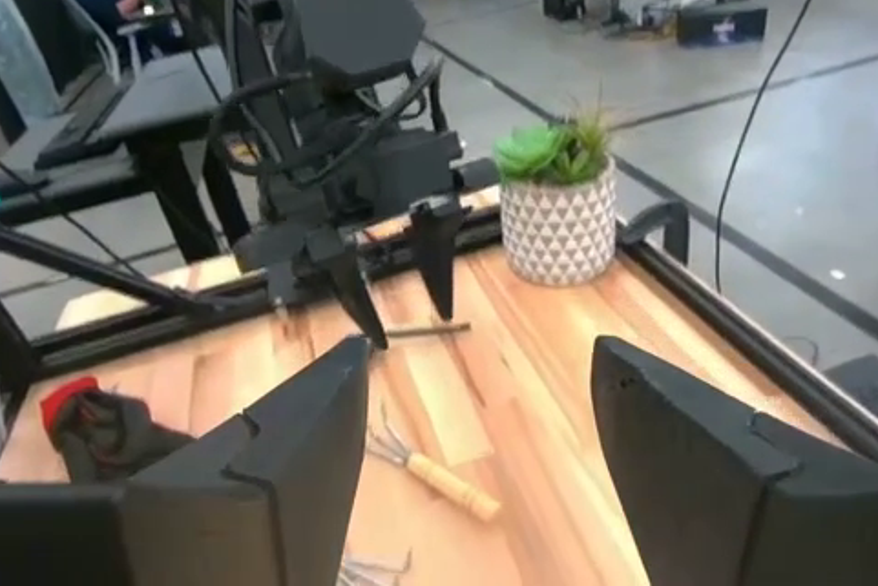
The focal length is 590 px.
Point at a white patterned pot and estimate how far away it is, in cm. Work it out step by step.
Position in the image: (555, 218)
Endpoints: (502, 240), (615, 220)
Size in pixels = √((615 - 502)² + (240 - 220)²) = 115 px
Physical size ≈ 13.0 cm
Distance = focal length × physical size / size in pixels = 590 × 13.0 / 115 = 66.7 cm
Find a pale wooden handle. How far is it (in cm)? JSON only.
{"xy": [462, 493], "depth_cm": 46.0}
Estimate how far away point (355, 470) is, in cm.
9.2
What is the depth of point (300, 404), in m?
0.08
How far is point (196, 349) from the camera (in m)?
0.70
